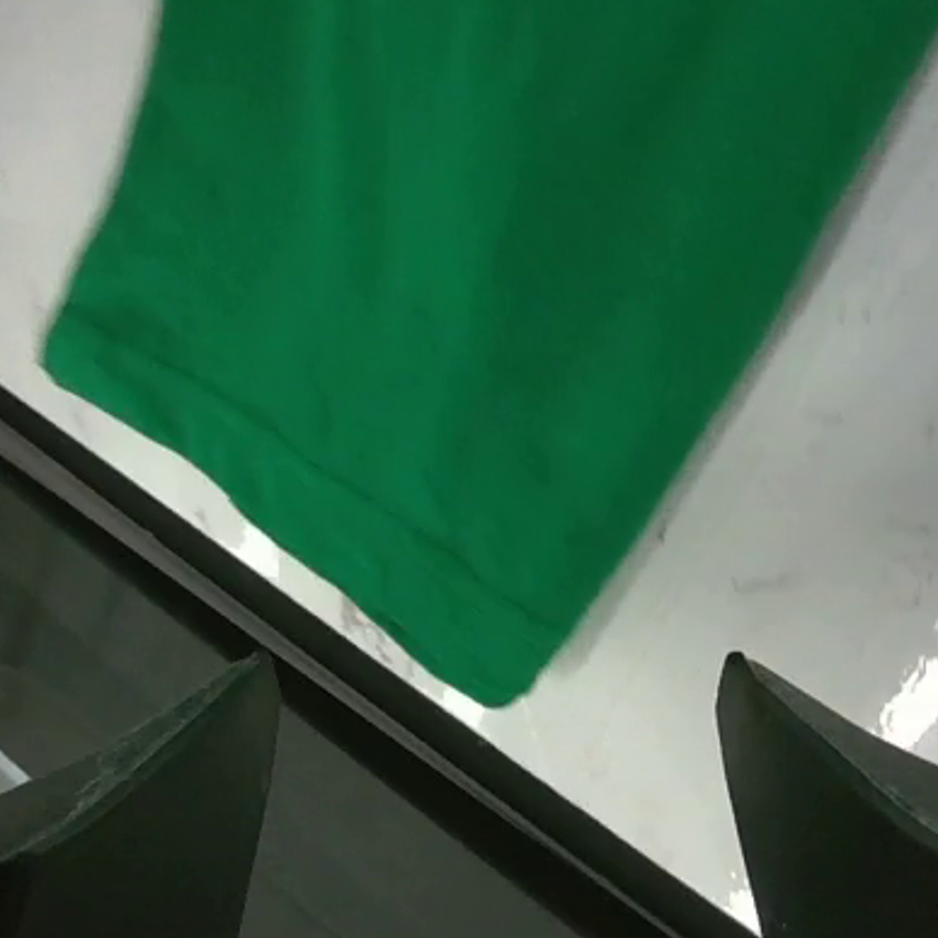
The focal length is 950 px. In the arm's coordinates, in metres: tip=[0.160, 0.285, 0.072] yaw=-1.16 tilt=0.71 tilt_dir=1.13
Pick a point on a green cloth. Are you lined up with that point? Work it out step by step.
Green cloth: pixel (454, 233)
Going straight down, the gripper lands at: (643, 558)
Error right in the image ≈ -0.038 m
Error up in the image ≈ 0.065 m
Image right, in the arm's axes = (cos(yaw), sin(yaw)) = (cos(-1.16), sin(-1.16)) = (0.399, -0.917)
Image up, in the arm's axes = (-sin(yaw), cos(yaw)) = (0.917, 0.399)
Move = error right × image right + error up × image up = -0.038 × (0.399, -0.917) + 0.065 × (0.917, 0.399) = (0.044, 0.061) m
Target = tip + move = (0.160, 0.285) + (0.044, 0.061) = (0.204, 0.346) m
Length of the move = √(0.044² + 0.061²) = 0.075 m
Lined up (within 0.02 m)? 0.075 ≥ 0.02, so no
